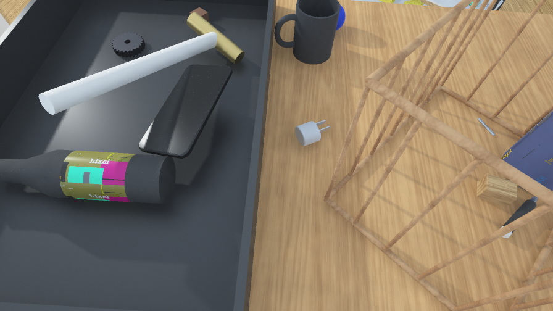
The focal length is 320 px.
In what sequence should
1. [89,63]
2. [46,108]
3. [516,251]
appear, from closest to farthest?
[46,108] < [516,251] < [89,63]

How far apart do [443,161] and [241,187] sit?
0.29 m

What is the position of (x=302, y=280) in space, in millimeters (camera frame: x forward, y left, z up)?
(369, -30, -145)

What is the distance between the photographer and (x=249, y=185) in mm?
350

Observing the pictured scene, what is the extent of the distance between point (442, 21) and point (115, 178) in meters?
0.38

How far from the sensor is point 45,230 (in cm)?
39.0

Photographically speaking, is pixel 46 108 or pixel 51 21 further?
pixel 51 21

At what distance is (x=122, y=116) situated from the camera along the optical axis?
490 millimetres

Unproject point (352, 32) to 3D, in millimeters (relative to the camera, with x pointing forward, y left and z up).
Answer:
(622, -147, 240)

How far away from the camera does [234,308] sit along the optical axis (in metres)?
0.28

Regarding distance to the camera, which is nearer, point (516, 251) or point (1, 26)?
point (516, 251)

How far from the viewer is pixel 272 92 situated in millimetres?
530

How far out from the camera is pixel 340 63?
22.51 inches

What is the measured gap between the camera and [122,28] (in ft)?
1.99

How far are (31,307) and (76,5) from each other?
0.58 m

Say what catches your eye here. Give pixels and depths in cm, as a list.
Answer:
- hammer (141, 67): 42.5 cm
- block (497, 190): 41.1 cm
- phone (186, 111): 42.4 cm
- mug (311, 30): 51.2 cm

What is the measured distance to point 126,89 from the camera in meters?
0.52

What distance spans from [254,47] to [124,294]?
0.44 metres
